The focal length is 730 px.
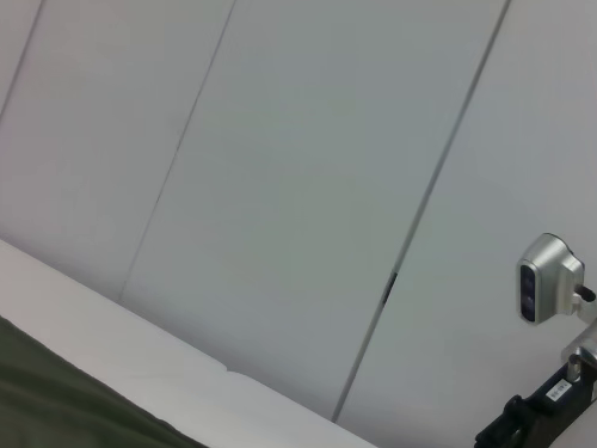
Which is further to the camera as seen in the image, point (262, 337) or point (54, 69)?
point (54, 69)

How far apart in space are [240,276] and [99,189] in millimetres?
277

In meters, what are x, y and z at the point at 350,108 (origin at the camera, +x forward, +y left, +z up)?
(0.969, -0.069, 0.153)

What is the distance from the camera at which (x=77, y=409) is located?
57.7 centimetres

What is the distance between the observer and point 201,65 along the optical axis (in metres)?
1.064

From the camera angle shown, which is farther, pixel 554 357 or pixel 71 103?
pixel 71 103

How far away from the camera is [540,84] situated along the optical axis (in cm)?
88.4

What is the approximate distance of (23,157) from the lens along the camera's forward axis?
1.159 meters

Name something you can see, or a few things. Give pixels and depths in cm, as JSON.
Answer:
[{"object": "pale panelled wall", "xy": [291, 160], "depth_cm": 99.2}]

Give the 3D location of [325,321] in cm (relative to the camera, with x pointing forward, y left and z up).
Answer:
(94.3, -3.5, -12.7)

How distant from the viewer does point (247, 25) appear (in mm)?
1045

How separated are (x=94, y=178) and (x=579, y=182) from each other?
684 mm

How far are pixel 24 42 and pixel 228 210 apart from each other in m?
0.465

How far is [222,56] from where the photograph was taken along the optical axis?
105.3 centimetres

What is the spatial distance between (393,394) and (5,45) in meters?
0.795

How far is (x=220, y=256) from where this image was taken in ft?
3.330

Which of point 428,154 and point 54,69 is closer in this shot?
point 428,154

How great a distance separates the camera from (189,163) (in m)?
1.052
